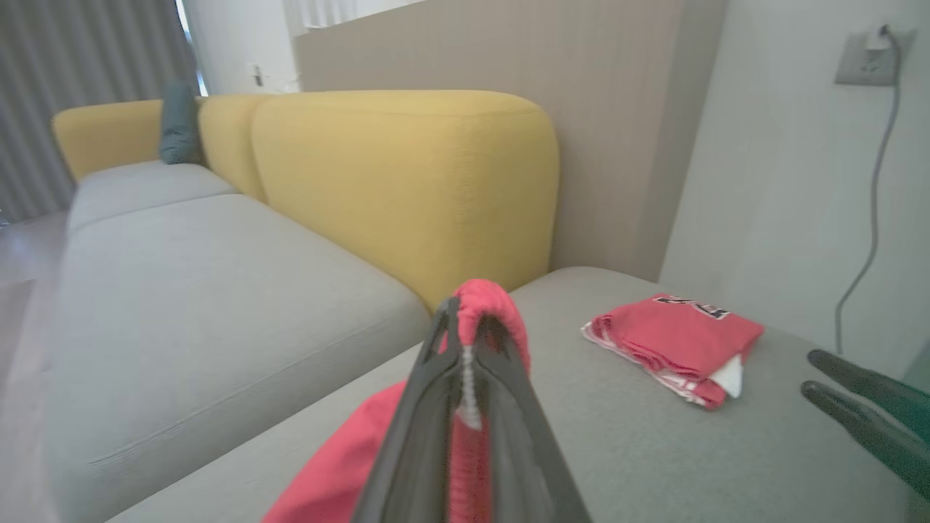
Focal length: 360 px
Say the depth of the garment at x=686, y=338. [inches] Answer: 17.6 in
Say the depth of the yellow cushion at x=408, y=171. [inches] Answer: 25.8 in
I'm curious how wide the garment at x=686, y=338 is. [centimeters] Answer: 17.0 cm
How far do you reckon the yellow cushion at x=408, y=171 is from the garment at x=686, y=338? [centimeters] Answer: 51.7 cm
